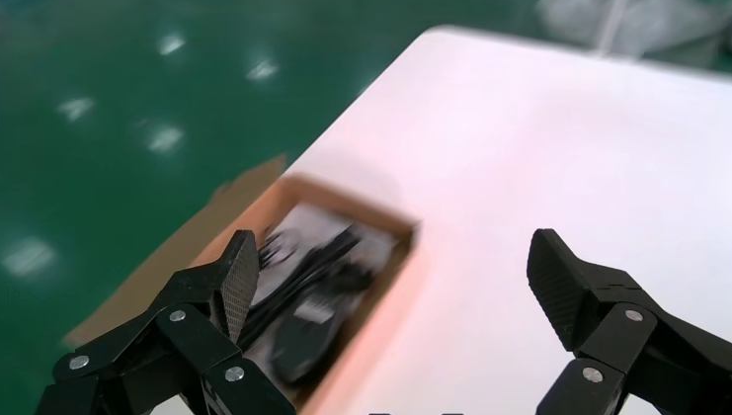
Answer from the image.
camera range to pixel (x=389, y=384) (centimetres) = 39.8
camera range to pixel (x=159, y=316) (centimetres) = 10.4
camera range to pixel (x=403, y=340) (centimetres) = 42.8
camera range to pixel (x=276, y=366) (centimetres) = 42.4
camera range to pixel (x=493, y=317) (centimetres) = 43.7
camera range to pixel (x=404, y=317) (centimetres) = 44.4
